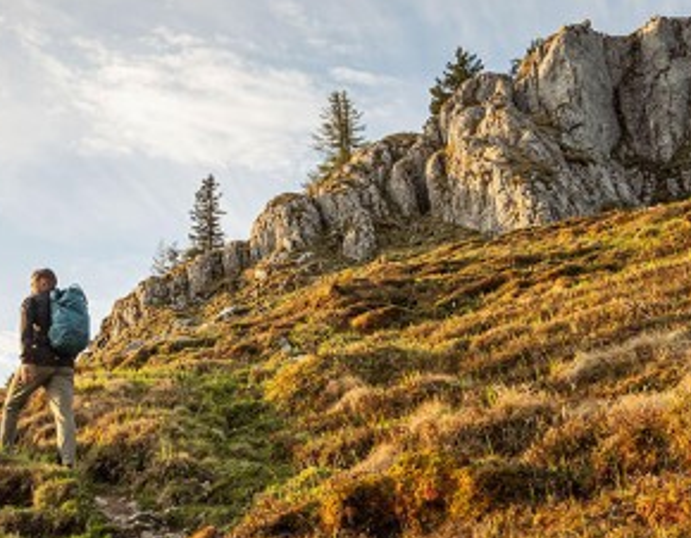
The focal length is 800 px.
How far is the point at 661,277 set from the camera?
22613 millimetres

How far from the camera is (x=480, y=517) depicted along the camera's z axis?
30.7 feet

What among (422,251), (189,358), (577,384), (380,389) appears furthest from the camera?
(422,251)

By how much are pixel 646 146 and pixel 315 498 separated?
253 feet

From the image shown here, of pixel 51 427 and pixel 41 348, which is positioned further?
pixel 51 427

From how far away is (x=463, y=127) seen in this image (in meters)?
79.2

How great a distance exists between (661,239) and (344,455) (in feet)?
72.1

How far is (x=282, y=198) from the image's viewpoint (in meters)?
78.4

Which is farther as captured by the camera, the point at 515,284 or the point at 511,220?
the point at 511,220

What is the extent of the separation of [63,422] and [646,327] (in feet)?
38.2

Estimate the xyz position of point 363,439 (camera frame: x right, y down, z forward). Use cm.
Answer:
(22, 273, 1388)

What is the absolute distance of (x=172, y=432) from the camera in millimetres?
16656

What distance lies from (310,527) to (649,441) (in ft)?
13.5

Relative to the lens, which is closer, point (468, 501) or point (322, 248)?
point (468, 501)

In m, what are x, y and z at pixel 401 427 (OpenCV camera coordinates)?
(0.83, 2.48, 13.64)

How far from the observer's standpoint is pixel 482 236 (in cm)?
6353

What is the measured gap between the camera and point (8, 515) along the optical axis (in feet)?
40.9

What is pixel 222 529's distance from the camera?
11519 millimetres

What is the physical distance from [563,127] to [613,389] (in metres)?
70.3

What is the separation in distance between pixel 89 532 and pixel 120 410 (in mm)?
6575

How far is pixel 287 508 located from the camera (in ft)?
35.6

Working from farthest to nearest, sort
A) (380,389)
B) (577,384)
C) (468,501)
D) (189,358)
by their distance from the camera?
(189,358)
(380,389)
(577,384)
(468,501)

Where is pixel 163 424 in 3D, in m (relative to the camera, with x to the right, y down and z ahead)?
(-3.80, 3.15, 16.75)
